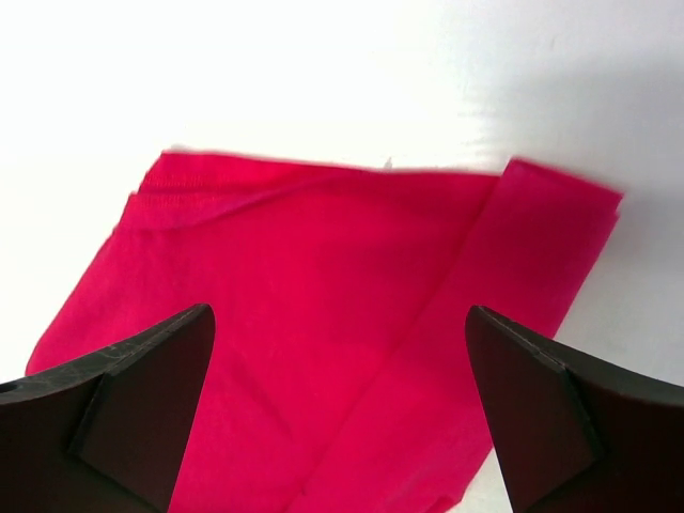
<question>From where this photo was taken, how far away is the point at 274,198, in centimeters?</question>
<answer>roughly 23.1 cm</answer>
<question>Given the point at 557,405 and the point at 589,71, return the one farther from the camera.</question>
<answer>the point at 589,71</answer>
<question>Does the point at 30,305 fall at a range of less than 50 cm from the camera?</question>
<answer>yes</answer>
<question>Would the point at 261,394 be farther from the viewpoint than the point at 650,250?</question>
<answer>yes</answer>
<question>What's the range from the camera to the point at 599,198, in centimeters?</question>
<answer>roughly 17.4 cm</answer>
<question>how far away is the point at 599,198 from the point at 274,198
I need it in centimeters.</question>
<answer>roughly 15.5 cm</answer>
